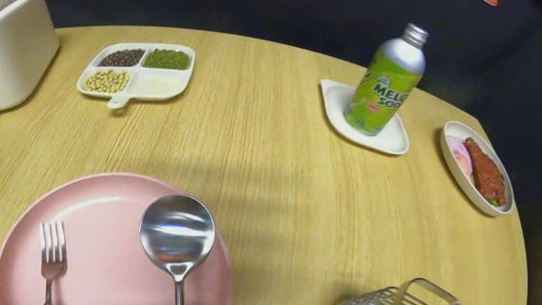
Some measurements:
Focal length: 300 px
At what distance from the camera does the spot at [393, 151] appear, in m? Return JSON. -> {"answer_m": 0.390}
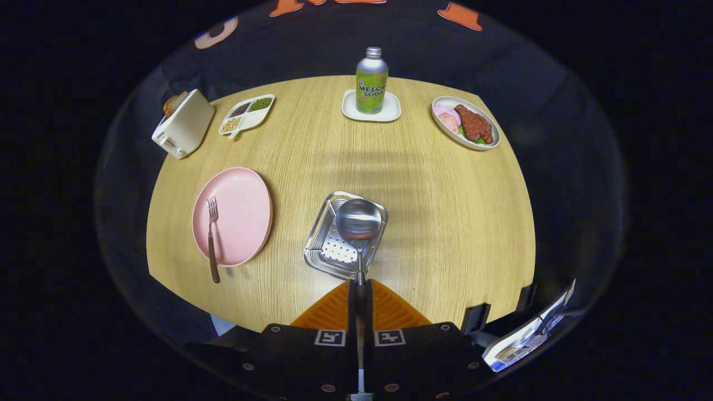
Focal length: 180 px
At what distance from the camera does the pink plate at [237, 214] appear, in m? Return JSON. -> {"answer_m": 0.290}
